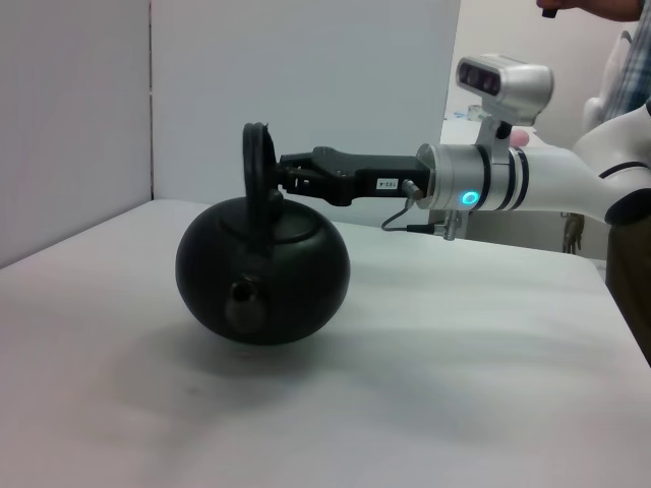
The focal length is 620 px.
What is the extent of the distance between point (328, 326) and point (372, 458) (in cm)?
17.8

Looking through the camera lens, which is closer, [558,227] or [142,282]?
[142,282]

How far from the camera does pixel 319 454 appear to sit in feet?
1.247

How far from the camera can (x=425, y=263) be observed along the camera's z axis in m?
0.722

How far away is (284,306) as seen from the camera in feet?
1.401

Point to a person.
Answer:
(641, 65)

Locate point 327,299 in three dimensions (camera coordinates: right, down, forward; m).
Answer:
(0.006, 0.039, 0.449)

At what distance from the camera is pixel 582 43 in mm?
2431

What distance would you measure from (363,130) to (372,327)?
13.62 inches

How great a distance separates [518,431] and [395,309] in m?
0.193

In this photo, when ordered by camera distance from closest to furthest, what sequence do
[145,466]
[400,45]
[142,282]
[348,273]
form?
[145,466] < [348,273] < [142,282] < [400,45]

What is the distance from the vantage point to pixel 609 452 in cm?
40.3

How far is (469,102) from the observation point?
8.540 ft

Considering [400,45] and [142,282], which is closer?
[142,282]

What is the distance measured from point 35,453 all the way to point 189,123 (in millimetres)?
578

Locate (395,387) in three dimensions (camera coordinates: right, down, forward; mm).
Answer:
(57, 105, 459)

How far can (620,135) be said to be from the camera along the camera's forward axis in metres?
0.504

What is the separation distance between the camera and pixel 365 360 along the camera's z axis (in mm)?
494
